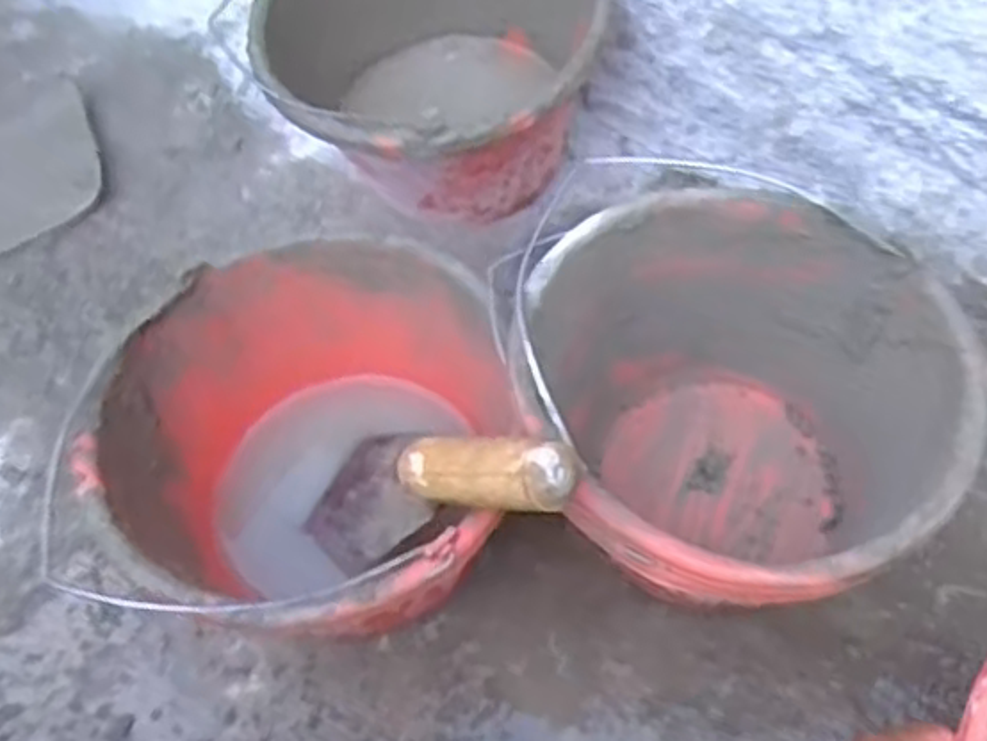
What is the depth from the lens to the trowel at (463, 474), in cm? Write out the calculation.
Opposite edges: (303, 531), (567, 447)
Physical size across the view ~ 15.3 cm
Size in the image = sqrt((567 - 303)**2 + (531 - 447)**2) = 277 px
Focal length ~ 1040 px
Depth = focal length * physical size / size in the image = 1040 * 15.3 / 277 = 57.4 cm
